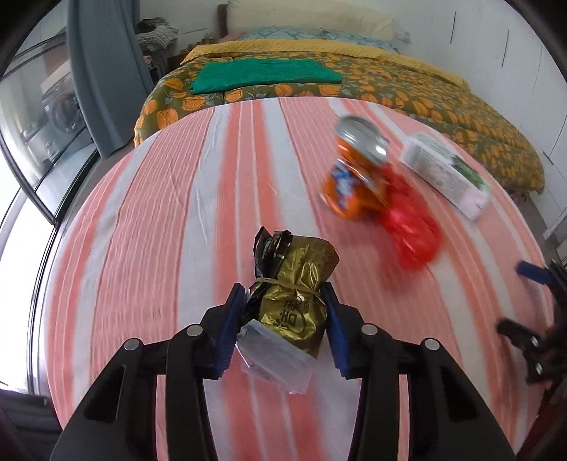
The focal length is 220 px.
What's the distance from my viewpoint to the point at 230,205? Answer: 18.1 cm from the camera.
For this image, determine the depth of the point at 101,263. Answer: Looks like 14.5 cm.
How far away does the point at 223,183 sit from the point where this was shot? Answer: It's about 19.7 cm away.
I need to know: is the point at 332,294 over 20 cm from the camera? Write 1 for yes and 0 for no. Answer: 0
